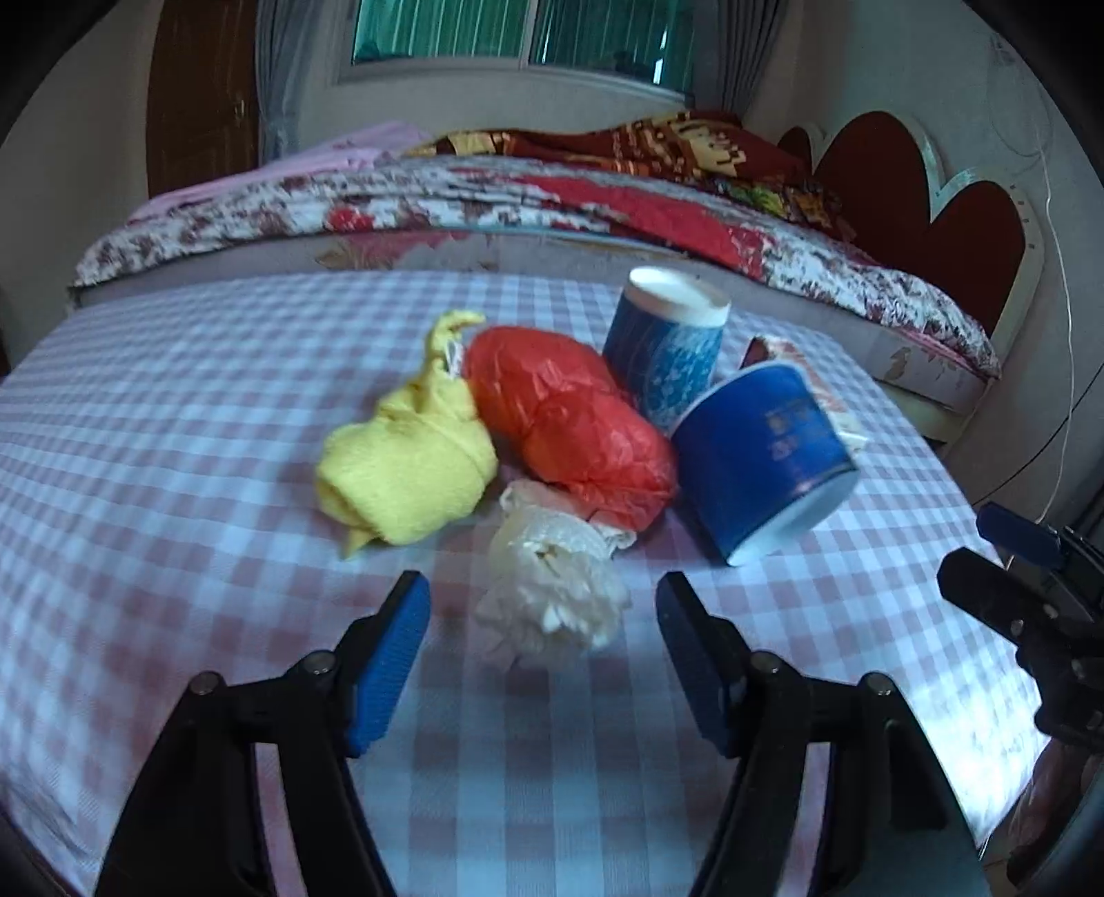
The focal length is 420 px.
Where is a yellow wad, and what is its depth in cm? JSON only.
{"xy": [408, 470], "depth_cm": 14.4}
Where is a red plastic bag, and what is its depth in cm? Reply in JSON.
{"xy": [566, 421], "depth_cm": 15.0}
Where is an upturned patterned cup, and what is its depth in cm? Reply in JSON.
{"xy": [666, 344], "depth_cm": 18.0}
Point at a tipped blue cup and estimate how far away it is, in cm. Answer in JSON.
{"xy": [759, 449], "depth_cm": 13.5}
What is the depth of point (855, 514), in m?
0.203
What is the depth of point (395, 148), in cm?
93.3
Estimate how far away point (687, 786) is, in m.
0.105
